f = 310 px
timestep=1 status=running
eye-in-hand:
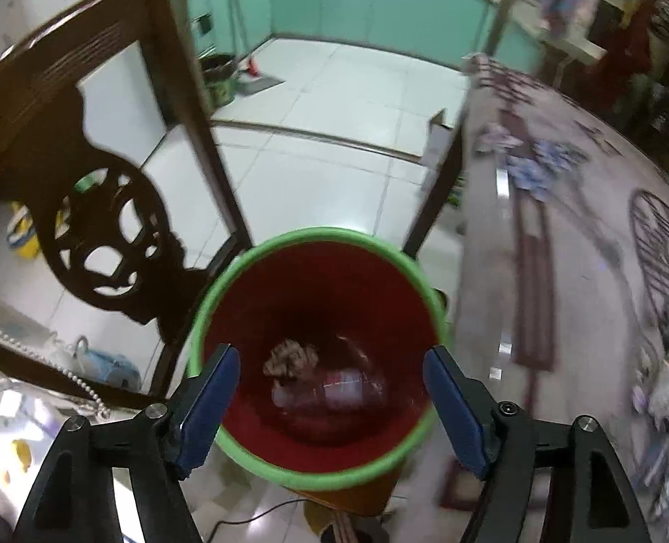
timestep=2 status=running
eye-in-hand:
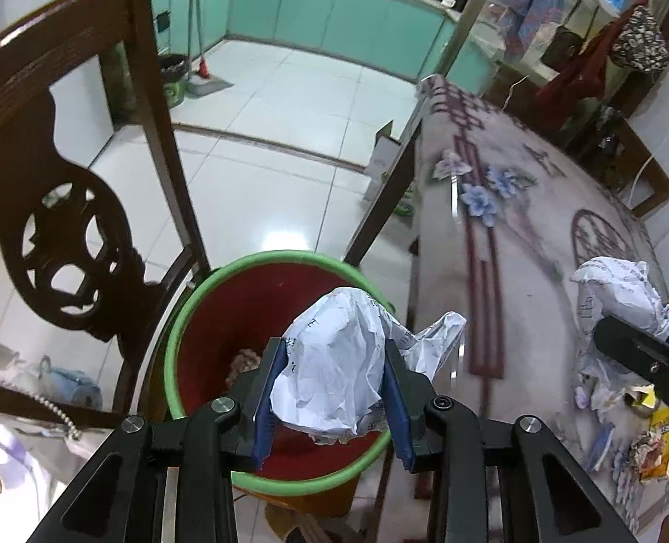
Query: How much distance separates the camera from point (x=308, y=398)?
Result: 8.5 cm
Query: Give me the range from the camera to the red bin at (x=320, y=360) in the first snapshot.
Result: 42.8 cm
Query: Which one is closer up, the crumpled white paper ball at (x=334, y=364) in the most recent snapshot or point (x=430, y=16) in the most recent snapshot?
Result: the crumpled white paper ball at (x=334, y=364) in the most recent snapshot
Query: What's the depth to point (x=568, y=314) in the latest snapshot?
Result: 29.7 cm
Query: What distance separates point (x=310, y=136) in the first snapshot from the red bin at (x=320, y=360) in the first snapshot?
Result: 123.7 cm
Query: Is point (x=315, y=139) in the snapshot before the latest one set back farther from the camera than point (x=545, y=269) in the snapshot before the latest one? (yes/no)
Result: yes
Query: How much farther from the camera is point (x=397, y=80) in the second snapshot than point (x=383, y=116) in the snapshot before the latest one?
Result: 65.4 cm
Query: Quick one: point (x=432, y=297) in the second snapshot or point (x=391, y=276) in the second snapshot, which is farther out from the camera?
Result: point (x=391, y=276) in the second snapshot
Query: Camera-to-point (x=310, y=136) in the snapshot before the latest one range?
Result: 138.0 cm
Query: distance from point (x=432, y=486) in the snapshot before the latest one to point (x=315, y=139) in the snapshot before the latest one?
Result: 144.7 cm
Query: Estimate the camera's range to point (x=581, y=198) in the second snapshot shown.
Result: 48.1 cm
